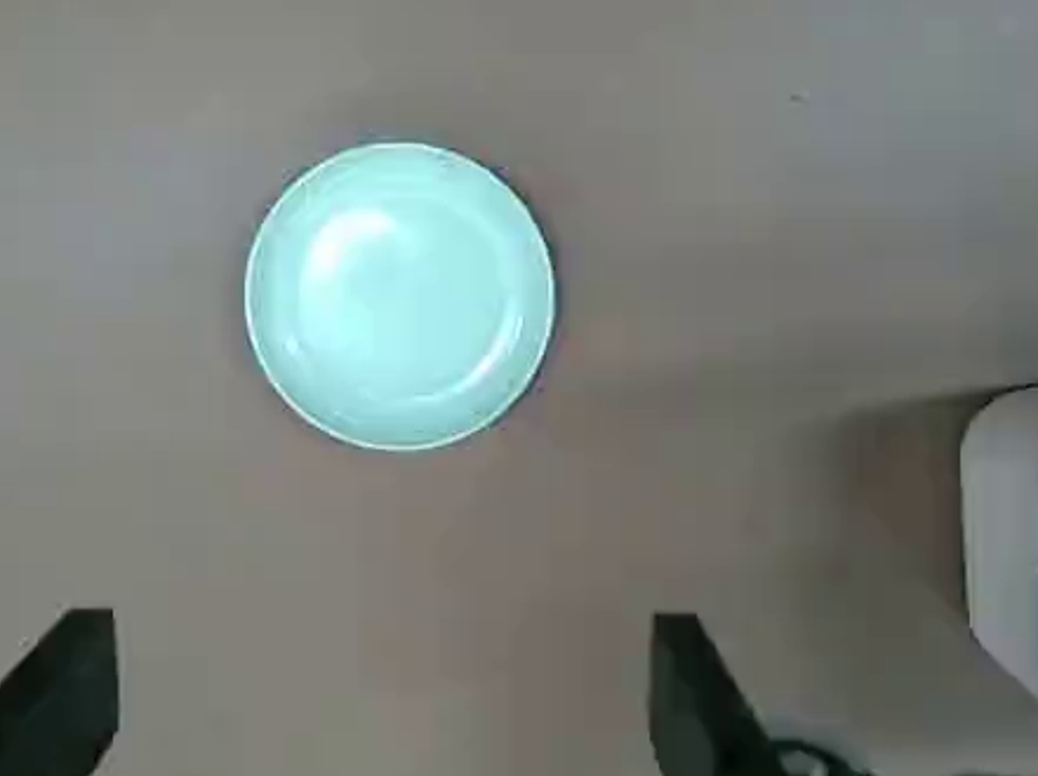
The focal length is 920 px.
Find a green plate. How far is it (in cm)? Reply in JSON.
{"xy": [398, 276], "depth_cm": 60.3}
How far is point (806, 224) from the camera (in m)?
0.607
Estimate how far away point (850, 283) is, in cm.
61.1
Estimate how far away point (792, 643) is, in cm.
63.8
